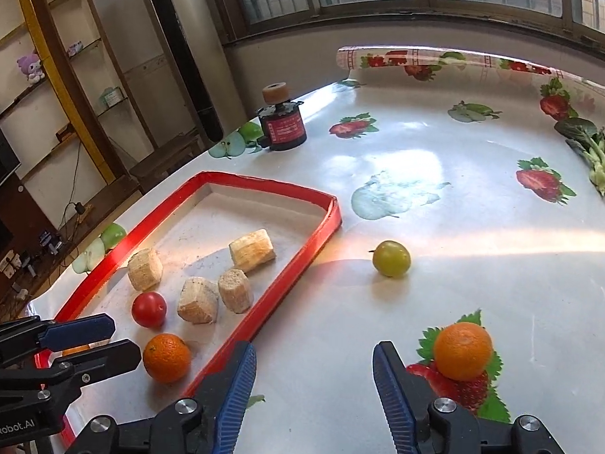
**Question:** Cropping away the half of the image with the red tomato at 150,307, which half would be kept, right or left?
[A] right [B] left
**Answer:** [A] right

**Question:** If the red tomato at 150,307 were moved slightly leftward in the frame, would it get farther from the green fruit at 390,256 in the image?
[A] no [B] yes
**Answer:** [B] yes

